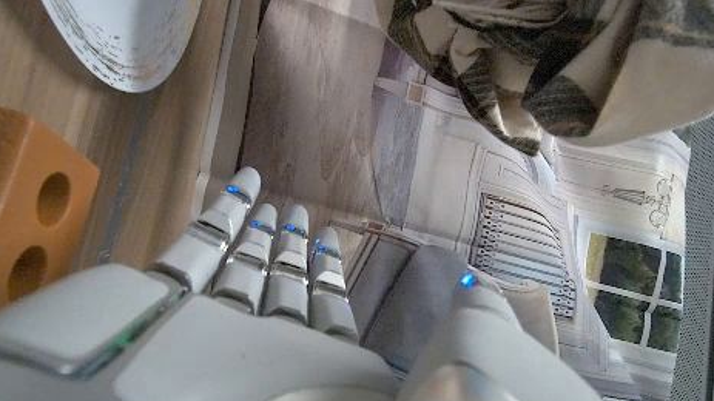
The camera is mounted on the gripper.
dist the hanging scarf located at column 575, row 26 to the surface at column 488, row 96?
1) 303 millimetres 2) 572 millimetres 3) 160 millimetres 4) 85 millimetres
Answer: 4
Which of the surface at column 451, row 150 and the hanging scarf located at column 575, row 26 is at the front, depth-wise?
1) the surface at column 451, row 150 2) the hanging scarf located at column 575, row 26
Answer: 2
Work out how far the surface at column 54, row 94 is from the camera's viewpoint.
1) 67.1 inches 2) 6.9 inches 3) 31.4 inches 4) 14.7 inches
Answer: 2
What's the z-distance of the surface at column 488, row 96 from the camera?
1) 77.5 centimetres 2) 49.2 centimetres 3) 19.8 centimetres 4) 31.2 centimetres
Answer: 4
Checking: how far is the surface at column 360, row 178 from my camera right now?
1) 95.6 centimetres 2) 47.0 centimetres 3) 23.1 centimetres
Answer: 2
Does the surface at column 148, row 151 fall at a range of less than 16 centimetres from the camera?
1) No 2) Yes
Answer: 1
